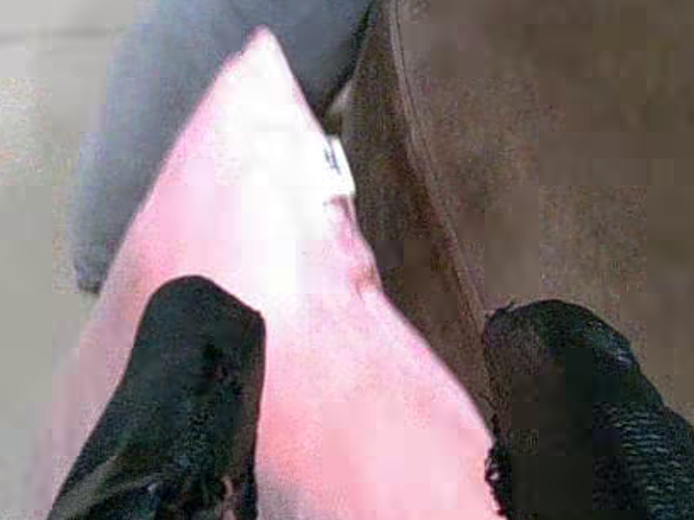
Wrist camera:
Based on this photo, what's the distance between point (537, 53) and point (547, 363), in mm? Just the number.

205

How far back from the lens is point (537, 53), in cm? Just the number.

25.8

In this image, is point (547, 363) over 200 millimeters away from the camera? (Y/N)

N

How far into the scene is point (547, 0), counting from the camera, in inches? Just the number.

10.7

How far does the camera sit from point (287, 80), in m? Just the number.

0.303

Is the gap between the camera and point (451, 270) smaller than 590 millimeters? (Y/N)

Y

